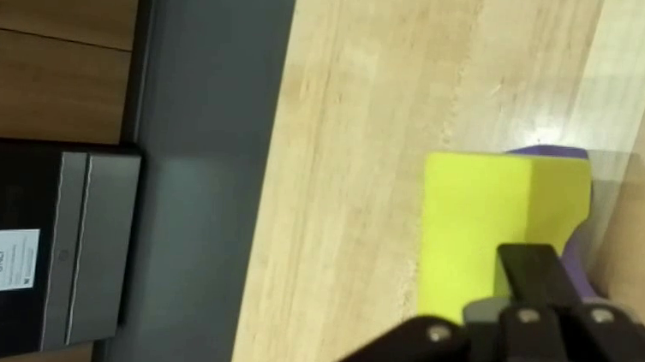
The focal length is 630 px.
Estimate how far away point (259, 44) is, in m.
2.055
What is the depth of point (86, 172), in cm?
230.6
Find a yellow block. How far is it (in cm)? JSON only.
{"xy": [472, 226], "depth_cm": 17.7}
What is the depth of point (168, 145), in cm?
244.6
